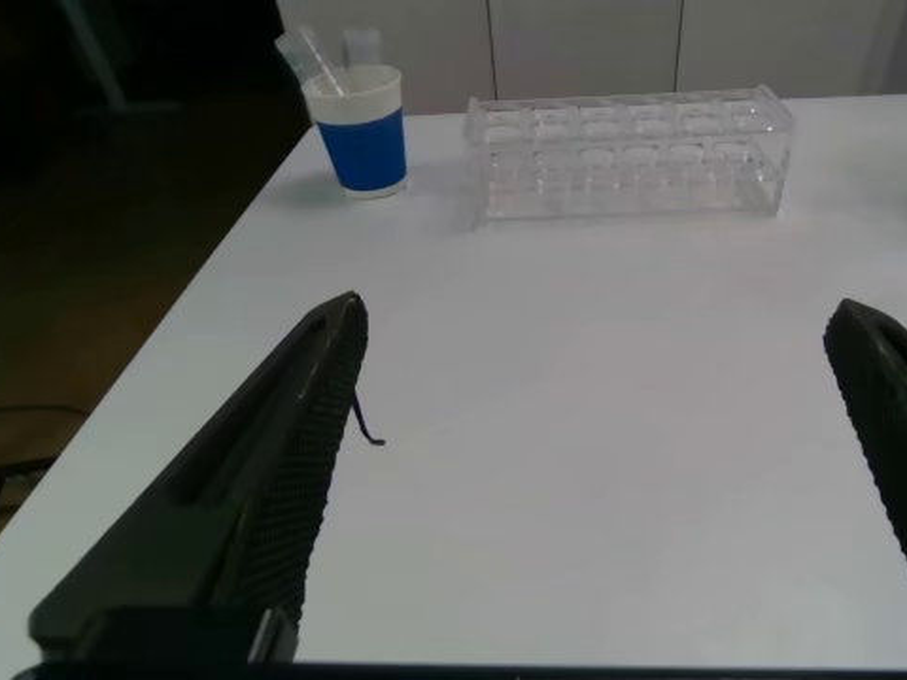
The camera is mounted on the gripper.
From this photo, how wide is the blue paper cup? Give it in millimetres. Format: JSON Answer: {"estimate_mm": 64}
